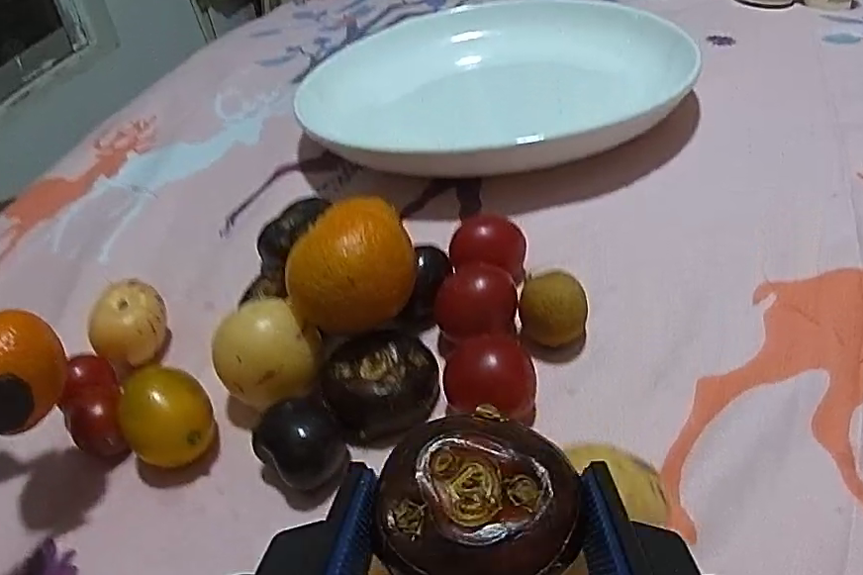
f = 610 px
### On the image's horizontal axis, does the white oval plate at <512, 86> fall left or right of the yellow fruit at <352, 269>?
Right

### Is the width of the yellow fruit at <352, 269> small enough for fingers that open to 3.7 inches? Write 1 for yes and 0 for no.
1

### In the photo, is the dark fruit at <297, 438> right or left of the white oval plate at <512, 86>?
Left

